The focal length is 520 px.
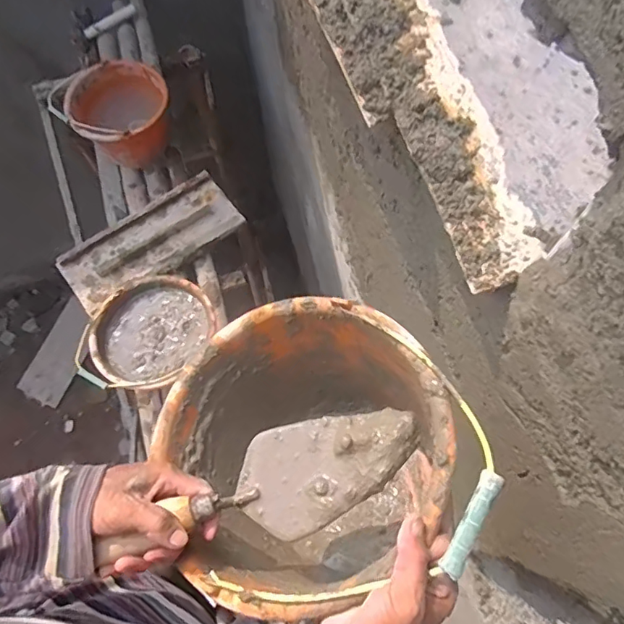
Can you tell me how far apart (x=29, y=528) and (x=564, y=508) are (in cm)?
46.3

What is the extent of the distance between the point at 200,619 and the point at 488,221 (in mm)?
506

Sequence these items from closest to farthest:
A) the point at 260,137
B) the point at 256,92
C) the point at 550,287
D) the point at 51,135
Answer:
the point at 550,287 < the point at 51,135 < the point at 256,92 < the point at 260,137

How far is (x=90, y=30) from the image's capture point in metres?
1.796

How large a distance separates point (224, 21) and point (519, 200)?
209.5 cm

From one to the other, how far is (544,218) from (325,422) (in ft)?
0.954

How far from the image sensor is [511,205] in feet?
1.693

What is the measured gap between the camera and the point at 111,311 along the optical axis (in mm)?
1265

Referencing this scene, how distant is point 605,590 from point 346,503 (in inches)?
9.54

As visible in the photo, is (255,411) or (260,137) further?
(260,137)

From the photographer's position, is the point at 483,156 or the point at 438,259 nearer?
the point at 483,156

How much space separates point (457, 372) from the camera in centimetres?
71.4

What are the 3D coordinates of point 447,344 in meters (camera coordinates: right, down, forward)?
(0.183, 0.045, 0.707)

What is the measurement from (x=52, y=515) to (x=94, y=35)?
1890 mm

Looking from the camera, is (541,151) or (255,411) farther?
(255,411)

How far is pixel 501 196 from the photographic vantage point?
52.0 centimetres

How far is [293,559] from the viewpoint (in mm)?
537

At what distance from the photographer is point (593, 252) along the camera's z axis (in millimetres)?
344

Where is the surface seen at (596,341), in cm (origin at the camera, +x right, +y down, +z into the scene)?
(20.1, 2.1, 36.9)

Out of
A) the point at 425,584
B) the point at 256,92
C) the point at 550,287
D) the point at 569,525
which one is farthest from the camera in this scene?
the point at 256,92

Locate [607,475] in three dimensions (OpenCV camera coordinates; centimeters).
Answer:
(23.0, 12.7, 40.4)

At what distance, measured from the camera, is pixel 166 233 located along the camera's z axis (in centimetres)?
149.6

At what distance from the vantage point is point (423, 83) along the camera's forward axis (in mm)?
555
